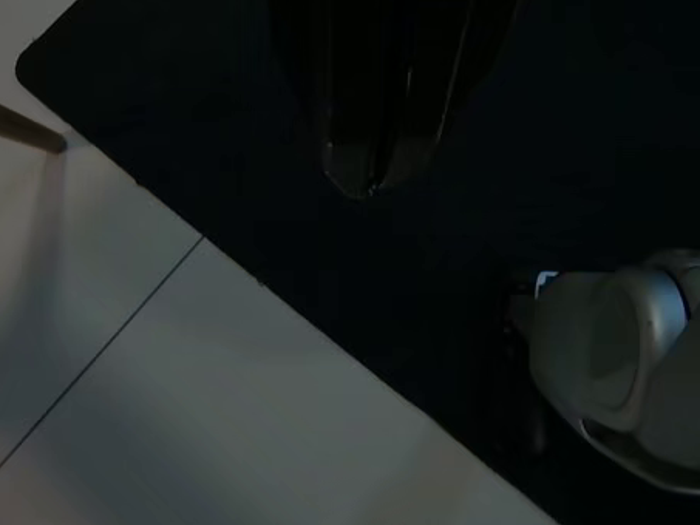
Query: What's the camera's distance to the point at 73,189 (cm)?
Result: 74 centimeters
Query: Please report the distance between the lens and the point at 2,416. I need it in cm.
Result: 68 centimeters
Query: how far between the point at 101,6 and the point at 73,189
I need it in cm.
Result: 28 centimeters
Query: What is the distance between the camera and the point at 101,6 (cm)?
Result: 82 centimeters
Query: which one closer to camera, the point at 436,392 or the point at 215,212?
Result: The point at 436,392
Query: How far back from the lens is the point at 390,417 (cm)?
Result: 62 centimeters
